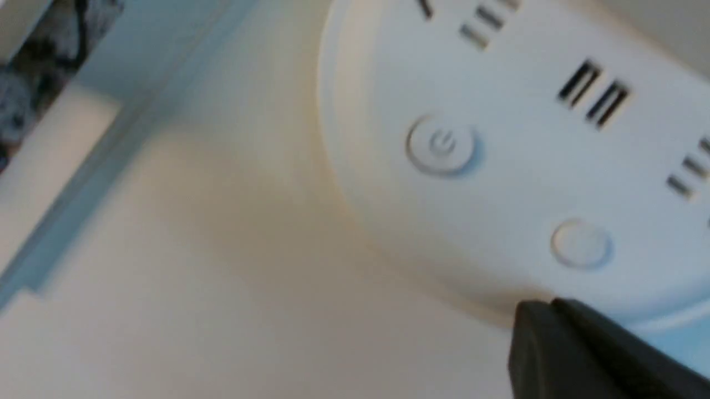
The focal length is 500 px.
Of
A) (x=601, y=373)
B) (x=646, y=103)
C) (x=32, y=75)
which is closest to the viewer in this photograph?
(x=601, y=373)

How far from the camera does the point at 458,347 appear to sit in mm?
154

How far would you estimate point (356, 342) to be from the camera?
0.504 feet

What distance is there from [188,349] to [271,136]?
0.227ft

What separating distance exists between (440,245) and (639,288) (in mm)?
48

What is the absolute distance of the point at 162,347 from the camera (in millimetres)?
153

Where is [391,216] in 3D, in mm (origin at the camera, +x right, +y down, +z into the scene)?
(6, 2, 122)

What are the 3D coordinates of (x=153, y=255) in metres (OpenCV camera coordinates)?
(-0.063, 0.014, 0.151)

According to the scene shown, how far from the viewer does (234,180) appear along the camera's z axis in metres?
0.15

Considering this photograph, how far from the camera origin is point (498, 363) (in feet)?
0.51

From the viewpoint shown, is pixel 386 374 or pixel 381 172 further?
pixel 386 374

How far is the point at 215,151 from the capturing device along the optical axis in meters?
0.15

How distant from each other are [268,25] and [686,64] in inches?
4.24

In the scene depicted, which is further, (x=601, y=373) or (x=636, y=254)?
(x=636, y=254)

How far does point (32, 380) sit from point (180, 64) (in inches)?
4.19

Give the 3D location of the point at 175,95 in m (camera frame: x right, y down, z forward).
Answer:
(-0.055, -0.033, 0.147)

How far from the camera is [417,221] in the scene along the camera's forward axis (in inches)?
4.77

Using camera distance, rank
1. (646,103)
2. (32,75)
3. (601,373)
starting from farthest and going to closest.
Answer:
1. (32,75)
2. (646,103)
3. (601,373)

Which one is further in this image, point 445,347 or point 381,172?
point 445,347

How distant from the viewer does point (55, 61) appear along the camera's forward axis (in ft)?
0.46

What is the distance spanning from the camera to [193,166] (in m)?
0.15

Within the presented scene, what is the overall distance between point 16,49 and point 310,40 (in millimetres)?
77

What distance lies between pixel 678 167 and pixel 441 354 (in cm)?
8.2
